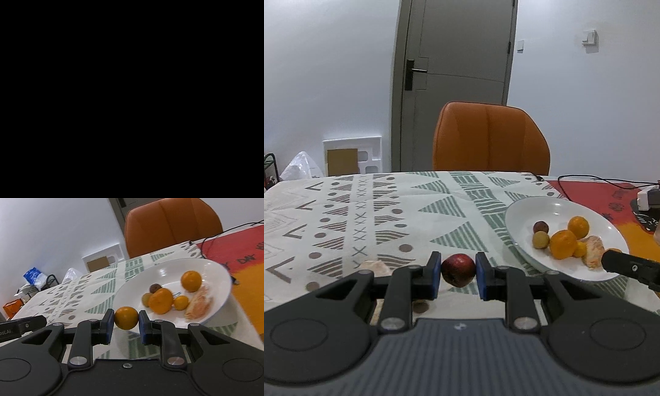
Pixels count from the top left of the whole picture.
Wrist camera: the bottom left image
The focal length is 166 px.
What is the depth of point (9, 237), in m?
1.773
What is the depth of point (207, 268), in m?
0.281
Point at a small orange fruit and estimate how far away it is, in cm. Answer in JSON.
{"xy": [126, 318], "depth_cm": 12.5}
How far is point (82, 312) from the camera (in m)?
0.367
